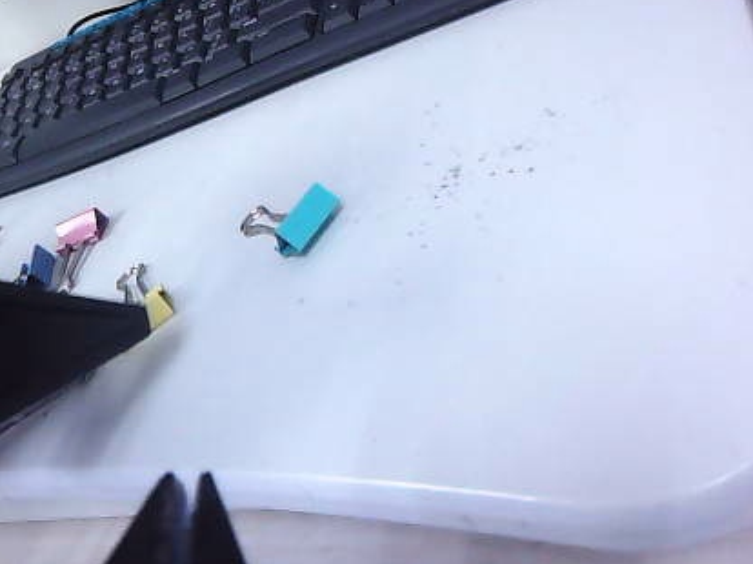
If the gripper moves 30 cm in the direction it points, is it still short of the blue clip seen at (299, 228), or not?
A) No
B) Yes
A) No
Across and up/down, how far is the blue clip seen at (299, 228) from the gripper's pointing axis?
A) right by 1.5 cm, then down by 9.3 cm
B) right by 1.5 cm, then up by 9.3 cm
A) right by 1.5 cm, then down by 9.3 cm
